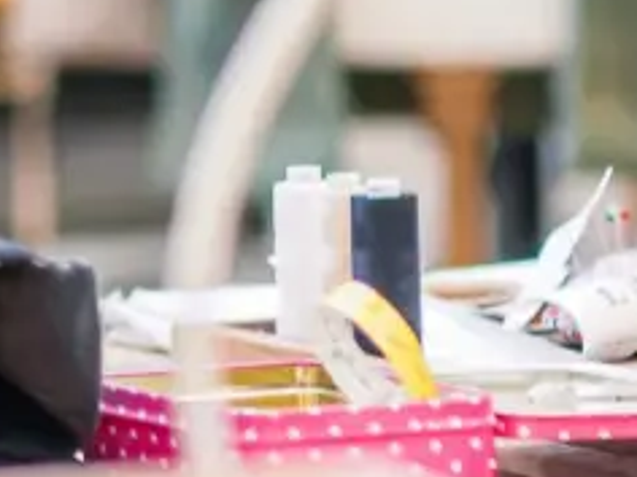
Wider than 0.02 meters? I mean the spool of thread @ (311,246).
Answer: Yes
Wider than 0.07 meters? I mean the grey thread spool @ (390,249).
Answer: No
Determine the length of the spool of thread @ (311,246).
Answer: Looks like 0.08 meters.
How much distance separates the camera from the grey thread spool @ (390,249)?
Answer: Roughly 2.28 meters from the viewpoint.
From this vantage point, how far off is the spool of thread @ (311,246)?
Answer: The spool of thread @ (311,246) sits about 2.31 meters away.
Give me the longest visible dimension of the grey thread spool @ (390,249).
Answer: I'd say 0.07 meters.
